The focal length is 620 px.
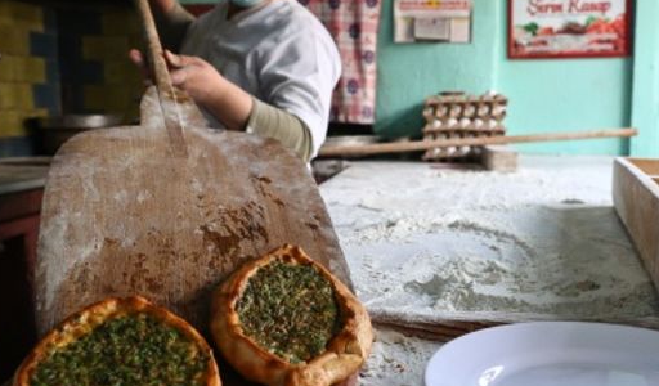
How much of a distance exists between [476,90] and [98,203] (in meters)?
3.34

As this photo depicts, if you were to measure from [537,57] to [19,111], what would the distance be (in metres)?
3.09

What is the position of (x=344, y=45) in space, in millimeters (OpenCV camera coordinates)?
(103, -980, 4143)

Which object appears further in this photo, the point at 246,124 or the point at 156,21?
the point at 156,21

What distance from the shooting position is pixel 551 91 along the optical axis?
3999 millimetres

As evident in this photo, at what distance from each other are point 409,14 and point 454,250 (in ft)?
9.35

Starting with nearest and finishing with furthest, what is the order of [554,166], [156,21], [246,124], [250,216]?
[250,216]
[246,124]
[156,21]
[554,166]

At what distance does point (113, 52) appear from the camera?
4.12m

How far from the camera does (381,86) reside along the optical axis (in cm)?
418

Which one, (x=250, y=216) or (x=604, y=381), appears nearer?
(x=604, y=381)

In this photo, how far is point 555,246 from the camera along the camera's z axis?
1.57 m

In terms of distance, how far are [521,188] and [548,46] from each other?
177 centimetres

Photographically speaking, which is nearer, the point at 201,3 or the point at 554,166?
the point at 554,166

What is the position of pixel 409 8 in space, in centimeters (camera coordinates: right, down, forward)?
(53, -121, 406)

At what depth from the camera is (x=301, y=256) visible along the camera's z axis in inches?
40.8

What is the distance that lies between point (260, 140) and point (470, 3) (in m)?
3.10

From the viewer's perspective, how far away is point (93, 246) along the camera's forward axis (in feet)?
3.33

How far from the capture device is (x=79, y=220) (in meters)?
1.04

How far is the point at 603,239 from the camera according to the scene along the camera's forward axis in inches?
63.7

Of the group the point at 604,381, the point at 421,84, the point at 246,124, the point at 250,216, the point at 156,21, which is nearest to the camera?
the point at 604,381

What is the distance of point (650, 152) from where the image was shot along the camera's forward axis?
3859 millimetres

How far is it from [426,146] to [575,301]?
2.32 m

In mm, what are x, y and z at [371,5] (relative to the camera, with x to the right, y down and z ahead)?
(280, -1233, 4088)
